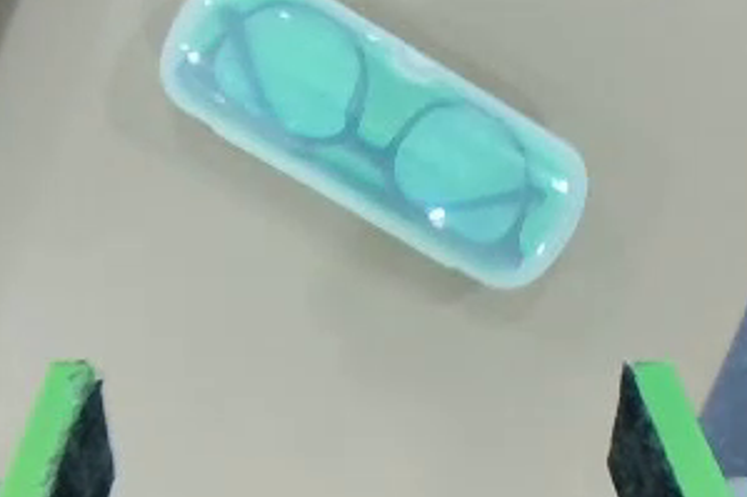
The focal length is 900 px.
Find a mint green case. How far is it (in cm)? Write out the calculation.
Pixel: (306, 86)
Opposite edges: (180, 9), (565, 242)
Size in pixels = √((565 − 180)² + (242 − 9)²) = 450 px
Real size ≈ 16.1 cm
Depth = focal length × real size ÷ size in pixels = 900 × 16.1 ÷ 450 = 32.2 cm
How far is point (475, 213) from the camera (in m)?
0.320
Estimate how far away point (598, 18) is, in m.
0.350
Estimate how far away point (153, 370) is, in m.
0.336
